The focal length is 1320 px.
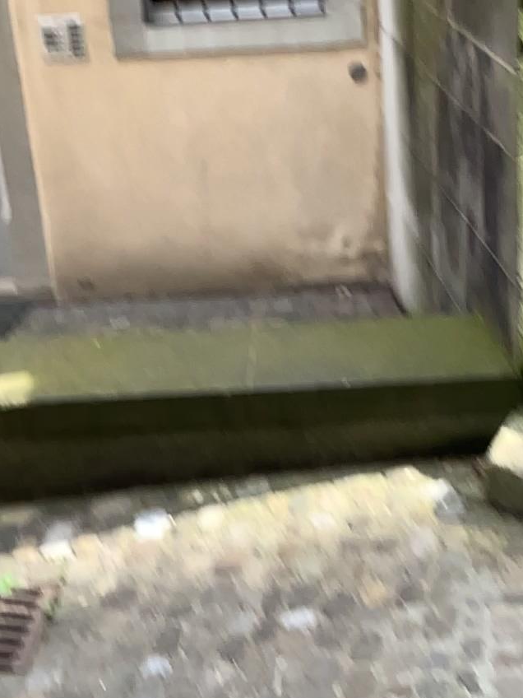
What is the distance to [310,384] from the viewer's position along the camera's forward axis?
387 cm

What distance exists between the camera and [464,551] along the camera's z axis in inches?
133

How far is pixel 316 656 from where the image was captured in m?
3.09

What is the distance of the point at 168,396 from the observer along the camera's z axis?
3884 mm

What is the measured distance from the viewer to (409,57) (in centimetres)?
407

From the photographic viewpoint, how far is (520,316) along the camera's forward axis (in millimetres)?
3783

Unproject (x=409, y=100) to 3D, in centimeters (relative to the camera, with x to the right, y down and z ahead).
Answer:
(46, -78, 411)

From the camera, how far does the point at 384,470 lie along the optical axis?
3.79 m

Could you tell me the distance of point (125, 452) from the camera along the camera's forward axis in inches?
154

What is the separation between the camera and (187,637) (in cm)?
322
